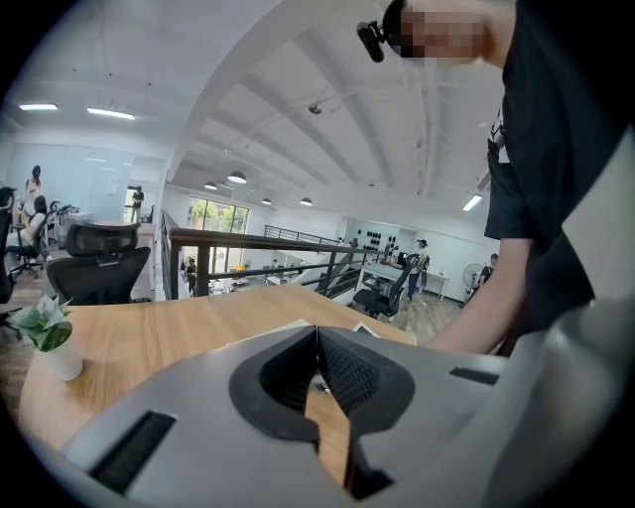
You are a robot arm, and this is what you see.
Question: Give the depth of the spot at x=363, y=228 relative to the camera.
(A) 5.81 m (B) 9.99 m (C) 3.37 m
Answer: A

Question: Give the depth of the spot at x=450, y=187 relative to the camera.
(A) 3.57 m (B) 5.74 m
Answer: A

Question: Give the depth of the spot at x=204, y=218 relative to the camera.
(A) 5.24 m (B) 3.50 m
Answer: A

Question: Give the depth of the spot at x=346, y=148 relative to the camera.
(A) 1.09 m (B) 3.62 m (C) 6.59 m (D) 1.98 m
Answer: B

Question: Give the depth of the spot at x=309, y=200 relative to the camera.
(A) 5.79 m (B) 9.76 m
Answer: A

